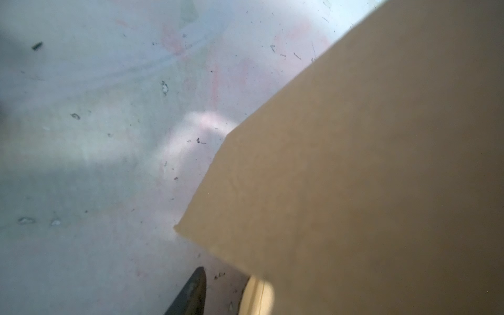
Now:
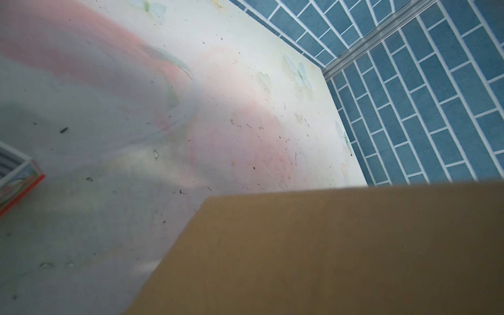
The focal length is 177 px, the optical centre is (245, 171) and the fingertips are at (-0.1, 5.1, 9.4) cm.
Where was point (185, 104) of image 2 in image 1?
[207, 19]
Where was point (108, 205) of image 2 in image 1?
[102, 152]
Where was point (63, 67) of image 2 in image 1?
out of view
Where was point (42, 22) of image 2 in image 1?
out of view
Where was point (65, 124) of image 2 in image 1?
[39, 38]
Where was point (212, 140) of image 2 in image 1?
[243, 72]
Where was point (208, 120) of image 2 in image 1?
[239, 44]
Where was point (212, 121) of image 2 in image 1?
[244, 46]
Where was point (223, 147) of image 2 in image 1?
[258, 84]
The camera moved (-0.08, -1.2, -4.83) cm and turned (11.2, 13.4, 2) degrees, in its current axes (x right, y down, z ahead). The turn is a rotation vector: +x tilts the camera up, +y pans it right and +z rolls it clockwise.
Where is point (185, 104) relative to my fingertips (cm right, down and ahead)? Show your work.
In image 1: (207, 19)
Lens distortion: small
Corrected for the turn = (207, 19) rotated by (-11.2, -13.4, -2) degrees = (165, 64)
Shift in y = 64 − 104 = -40 px
Pixels from centre = 64 − 171 = -107 px
Depth = (focal length × move down − pixels from centre × move ahead) / shift = (177 × (-1.2) − (-107) × (-4.83)) / (-40) = (-212.4 − 516.81) / (-40) = -729.21 / (-40) = 18.2 cm
Right of the camera ≈ -6.1 cm
Down from the camera ≈ -6.5 cm
Offset = (right, down, depth) − fingertips = (-6.1, -6.5, 18.2) − (-0.1, 5.1, 9.4) = (-6.0, -11.6, 8.8) cm
Between the fingers? no
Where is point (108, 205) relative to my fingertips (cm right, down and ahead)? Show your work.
In image 1: (102, 152)
Lens distortion: small
Corrected for the turn = (102, 152) rotated by (-11.2, -13.4, -2) degrees = (15, 194)
Shift in x = 15 − 108 = -93 px
Pixels from centre = 15 − 245 = -230 px
Depth = (focal length × move right − pixels from centre × move ahead) / shift = (177 × (-0.08) − (-230) × (-4.83)) / (-93) = (-14.16 − 1110.9) / (-93) = -1125.06 / (-93) = 12.1 cm
Right of the camera ≈ -9.4 cm
Down from the camera ≈ 2.1 cm
Offset = (right, down, depth) − fingertips = (-9.4, 2.1, 12.1) − (-0.1, 5.1, 9.4) = (-9.3, -3.0, 2.7) cm
Between the fingers? no
